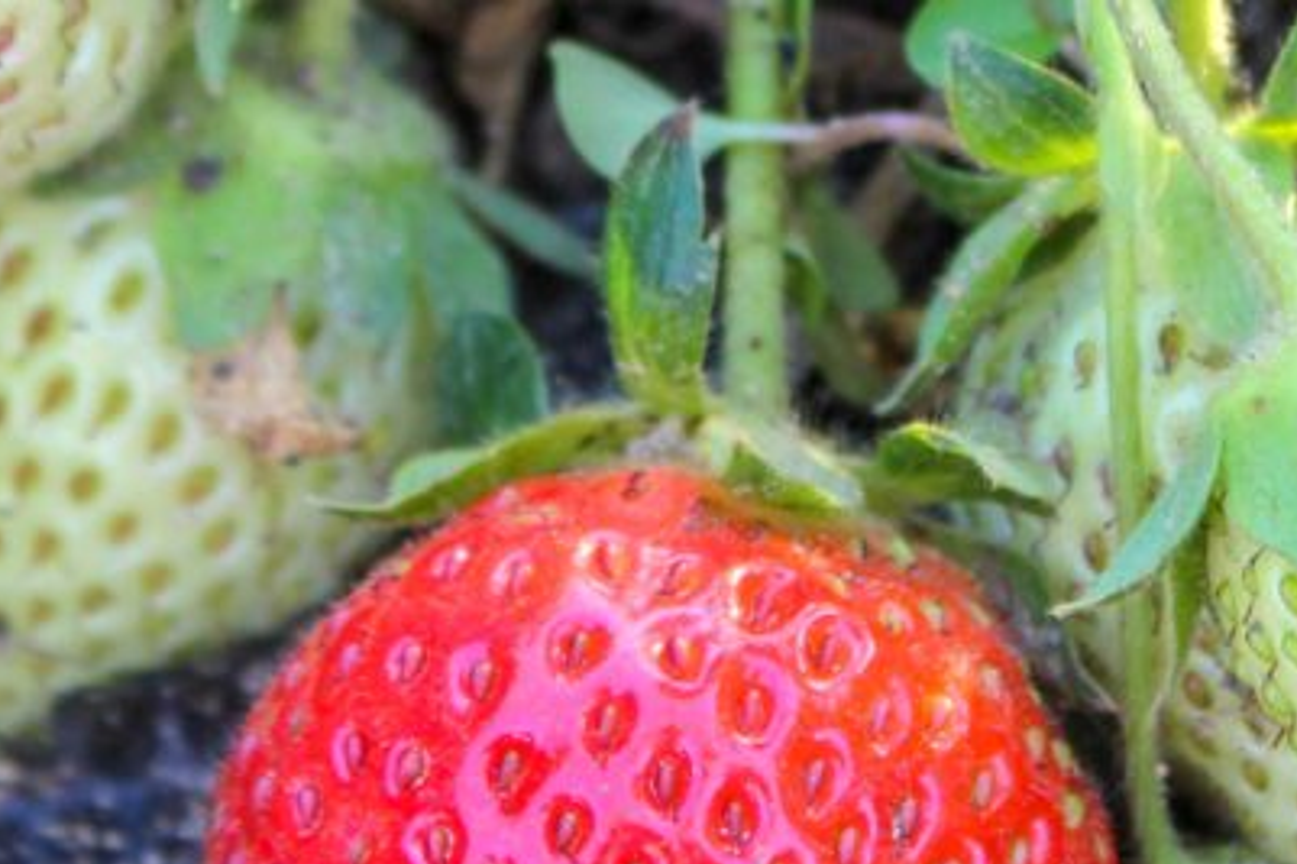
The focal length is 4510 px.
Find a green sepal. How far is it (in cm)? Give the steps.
Location: (502, 464)
Opposite edges: (331, 509), (651, 415)
Span in the image = √((651 - 331)² + (509 - 415)²) = 334 px
Physical span ≈ 1.4 cm
Depth = focal length × physical span / span in the image = 4510 × 1.4 / 334 = 18.9 cm
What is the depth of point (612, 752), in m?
0.175
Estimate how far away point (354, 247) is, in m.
0.206
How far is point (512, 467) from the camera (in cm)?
18.9
